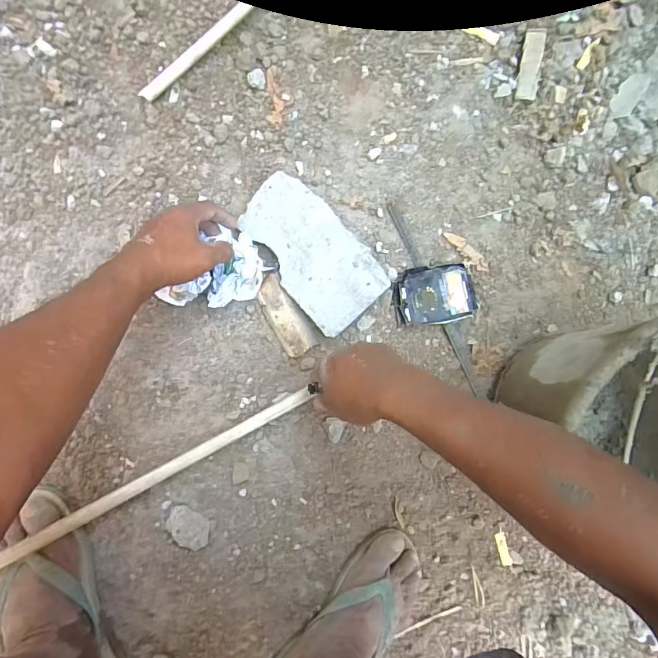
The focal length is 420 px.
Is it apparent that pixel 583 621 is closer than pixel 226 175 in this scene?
No

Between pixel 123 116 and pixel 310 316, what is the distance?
35.4 cm

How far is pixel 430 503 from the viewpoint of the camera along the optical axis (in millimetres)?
605

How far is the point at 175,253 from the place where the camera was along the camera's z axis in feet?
1.39

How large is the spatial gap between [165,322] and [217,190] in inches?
7.43

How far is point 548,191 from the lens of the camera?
0.64 m

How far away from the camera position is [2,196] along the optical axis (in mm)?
516

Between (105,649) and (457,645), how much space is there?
0.46 meters

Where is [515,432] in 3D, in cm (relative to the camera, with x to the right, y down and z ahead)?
(14.1, 7.8, 32.0)

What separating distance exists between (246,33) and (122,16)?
0.520ft

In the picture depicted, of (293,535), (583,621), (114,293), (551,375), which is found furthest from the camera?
(583,621)

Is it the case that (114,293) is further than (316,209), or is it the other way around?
(316,209)

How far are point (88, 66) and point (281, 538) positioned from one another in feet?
2.17

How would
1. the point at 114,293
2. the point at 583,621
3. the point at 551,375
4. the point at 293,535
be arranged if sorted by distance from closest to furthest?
the point at 114,293 < the point at 551,375 < the point at 293,535 < the point at 583,621

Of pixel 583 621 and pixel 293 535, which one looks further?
pixel 583 621

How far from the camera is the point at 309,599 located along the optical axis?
568mm

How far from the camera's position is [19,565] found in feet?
1.55

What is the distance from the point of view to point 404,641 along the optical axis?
594 mm

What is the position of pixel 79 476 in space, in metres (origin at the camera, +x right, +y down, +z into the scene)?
(-0.309, 0.182, 0.523)

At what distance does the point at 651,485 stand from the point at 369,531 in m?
0.39

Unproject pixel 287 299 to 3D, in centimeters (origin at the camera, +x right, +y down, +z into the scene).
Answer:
(-5.5, -3.9, 56.0)

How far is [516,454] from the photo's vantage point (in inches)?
12.05

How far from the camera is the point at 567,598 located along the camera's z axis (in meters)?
0.64
